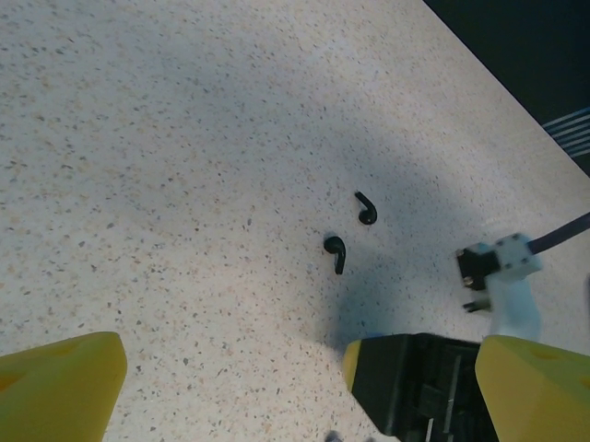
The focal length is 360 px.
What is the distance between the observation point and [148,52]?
254 millimetres

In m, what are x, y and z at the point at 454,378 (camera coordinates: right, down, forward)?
(0.081, 0.081, 0.182)

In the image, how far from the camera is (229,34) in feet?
0.972

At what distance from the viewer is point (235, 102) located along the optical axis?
287mm

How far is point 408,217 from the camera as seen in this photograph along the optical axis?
1.243ft

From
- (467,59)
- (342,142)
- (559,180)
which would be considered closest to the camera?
(342,142)

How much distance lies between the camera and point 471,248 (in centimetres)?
22.4

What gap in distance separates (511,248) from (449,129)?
0.944ft

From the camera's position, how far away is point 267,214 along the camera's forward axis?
282 millimetres

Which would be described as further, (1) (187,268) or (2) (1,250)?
(1) (187,268)

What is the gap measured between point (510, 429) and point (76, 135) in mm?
249

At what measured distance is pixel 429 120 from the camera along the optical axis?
1.436 feet

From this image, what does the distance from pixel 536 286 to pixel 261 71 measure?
48.0 cm

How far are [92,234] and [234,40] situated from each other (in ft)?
0.636

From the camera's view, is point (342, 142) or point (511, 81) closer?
point (342, 142)

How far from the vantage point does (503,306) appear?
20.5 cm

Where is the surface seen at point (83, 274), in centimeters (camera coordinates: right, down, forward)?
(-12.2, 3.1, 20.5)

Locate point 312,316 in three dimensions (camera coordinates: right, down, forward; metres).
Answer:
(0.014, 0.077, 0.286)

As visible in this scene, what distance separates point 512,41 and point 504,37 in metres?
0.015

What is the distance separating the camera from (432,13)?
1.632 ft

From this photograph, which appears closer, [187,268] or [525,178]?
[187,268]

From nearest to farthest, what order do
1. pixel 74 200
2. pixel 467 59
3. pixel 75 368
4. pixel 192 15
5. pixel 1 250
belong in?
pixel 75 368, pixel 1 250, pixel 74 200, pixel 192 15, pixel 467 59

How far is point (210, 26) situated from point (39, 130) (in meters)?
0.155
